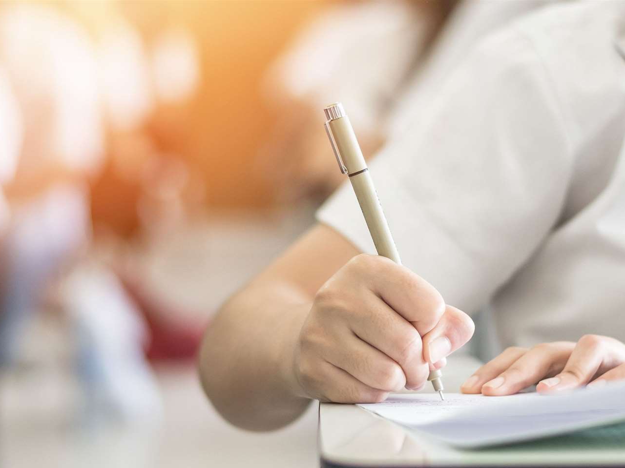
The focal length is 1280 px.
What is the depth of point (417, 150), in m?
0.72
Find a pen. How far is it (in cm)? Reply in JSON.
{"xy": [364, 192], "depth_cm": 57.7}
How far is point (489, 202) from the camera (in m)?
0.71
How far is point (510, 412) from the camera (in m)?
0.47
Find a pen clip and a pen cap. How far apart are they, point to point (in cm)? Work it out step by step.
Pen clip: pixel (335, 148), depth ≈ 57.5 cm
Pen cap: pixel (344, 139), depth ≈ 56.8 cm
Difference across the image ≈ 0.6 cm
Depth difference = 57.5 - 56.8 = 0.7 cm
Straight-line distance = √(difference across the image² + depth difference²) = √(0.6² + 0.7²) = 0.9 cm
